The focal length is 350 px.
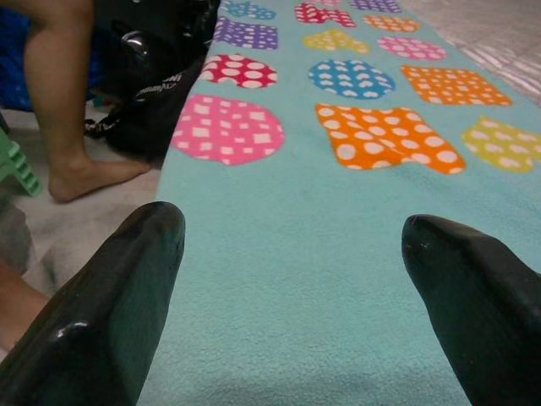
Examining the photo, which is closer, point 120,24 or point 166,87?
point 166,87

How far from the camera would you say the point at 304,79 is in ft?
1.588

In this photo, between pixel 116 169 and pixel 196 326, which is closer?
pixel 196 326

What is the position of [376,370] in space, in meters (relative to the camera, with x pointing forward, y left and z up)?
(0.188, -0.056, -0.092)

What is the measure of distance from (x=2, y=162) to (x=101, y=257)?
89.7 cm

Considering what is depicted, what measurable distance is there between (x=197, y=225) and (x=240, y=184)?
58mm

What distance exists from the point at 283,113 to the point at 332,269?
0.225 m

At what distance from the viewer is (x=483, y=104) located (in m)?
0.479

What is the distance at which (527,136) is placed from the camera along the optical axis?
0.415 m

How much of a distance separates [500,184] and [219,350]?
303 millimetres

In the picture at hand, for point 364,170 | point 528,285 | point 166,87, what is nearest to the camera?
point 528,285

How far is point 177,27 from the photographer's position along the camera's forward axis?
0.957 m

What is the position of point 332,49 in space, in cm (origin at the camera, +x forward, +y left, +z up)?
(59.8, -10.2, 26.6)

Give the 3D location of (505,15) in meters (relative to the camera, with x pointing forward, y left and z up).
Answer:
(0.973, -0.655, 0.526)

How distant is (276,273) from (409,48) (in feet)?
1.937

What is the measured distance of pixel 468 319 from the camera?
0.070m

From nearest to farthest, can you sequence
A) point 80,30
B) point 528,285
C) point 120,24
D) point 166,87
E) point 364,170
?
point 528,285 → point 364,170 → point 80,30 → point 166,87 → point 120,24

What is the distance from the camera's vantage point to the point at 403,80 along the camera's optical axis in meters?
0.519

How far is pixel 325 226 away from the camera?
0.874 ft

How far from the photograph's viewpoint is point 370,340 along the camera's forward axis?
0.200 meters

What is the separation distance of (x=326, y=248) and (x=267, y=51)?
1.386 feet

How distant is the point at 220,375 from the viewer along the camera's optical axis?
18.1cm

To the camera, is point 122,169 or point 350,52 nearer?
point 350,52
